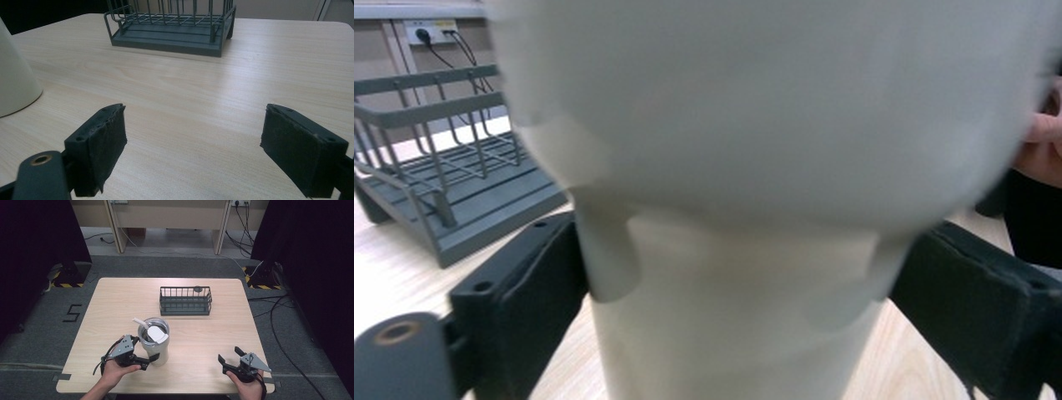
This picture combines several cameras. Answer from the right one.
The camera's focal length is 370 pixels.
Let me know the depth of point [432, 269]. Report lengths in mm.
241 mm.
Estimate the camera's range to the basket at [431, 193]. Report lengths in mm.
Maybe 242 mm.
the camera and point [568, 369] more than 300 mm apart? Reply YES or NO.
NO.
